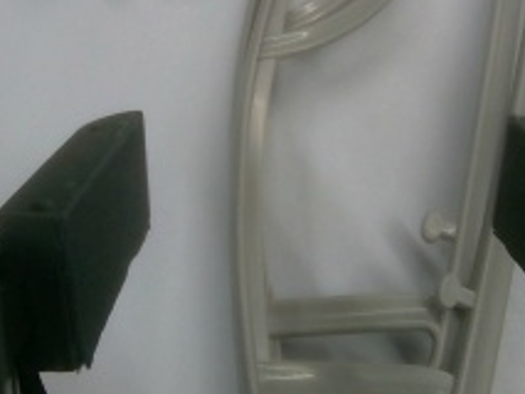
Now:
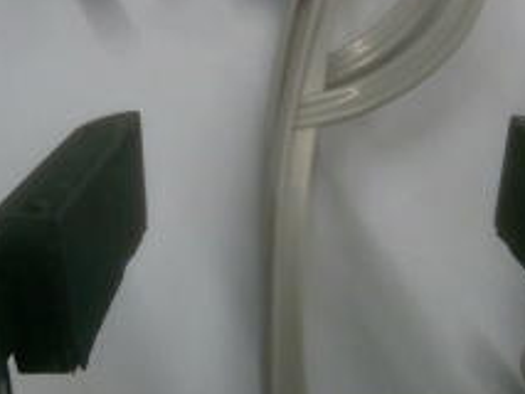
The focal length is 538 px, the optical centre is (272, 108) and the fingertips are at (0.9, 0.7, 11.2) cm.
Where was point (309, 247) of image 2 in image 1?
[267, 155]
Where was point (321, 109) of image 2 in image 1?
[279, 45]
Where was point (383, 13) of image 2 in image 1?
out of view
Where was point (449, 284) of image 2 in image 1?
[372, 181]
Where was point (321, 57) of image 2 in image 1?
[280, 15]
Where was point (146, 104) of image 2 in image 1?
[140, 53]
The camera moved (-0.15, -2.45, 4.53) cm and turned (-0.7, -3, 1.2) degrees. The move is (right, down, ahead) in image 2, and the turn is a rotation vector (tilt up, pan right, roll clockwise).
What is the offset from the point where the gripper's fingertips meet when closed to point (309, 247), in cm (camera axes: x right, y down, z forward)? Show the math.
Same point in image 1: (267, 155)
Lens distortion: small
Without the rotation = (267, 155) rotated by (0.7, 3, -1.2) degrees = (296, 148)
Shift in y = 148 - 247 = -99 px
Pixels from centre = 148 - 108 = 40 px
Depth = (focal length * move down - pixels from centre * move ahead) / shift = (538 * (-2.45) - 40 * 4.53) / (-99) = (-1318.1 - 181.2) / (-99) = -1499.3 / (-99) = 15.1 cm
Right of the camera = (x - centre x) * depth / focal length = (309 - 272) * 15.1 / 538 = 1.0 cm
Down from the camera = (y - centre y) * depth / focal length = (247 - 108) * 15.1 / 538 = 3.9 cm
From the fingertips = (right, down, depth) - fingertips = (1.0, 3.9, 15.1) - (0.9, 0.7, 11.2) = (0.1, 3.2, 3.9) cm
Between the fingers? no
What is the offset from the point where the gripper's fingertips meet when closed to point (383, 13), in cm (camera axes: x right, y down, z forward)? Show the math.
Same point in image 1: out of view, so can't triangulate
Depth by eye ≈ 18.4 cm
Right of the camera = (x - centre x) * depth / focal length = (383 - 272) * 18.4 / 538 = 3.8 cm
Down from the camera = (y - centre y) * depth / focal length = (13 - 108) * 18.4 / 538 = -3.2 cm
From the fingertips = (right, down, depth) - fingertips = (3.8, -3.2, 18.4) - (0.9, 0.7, 11.2) = (2.9, -3.9, 7.2) cm
Between the fingers? no
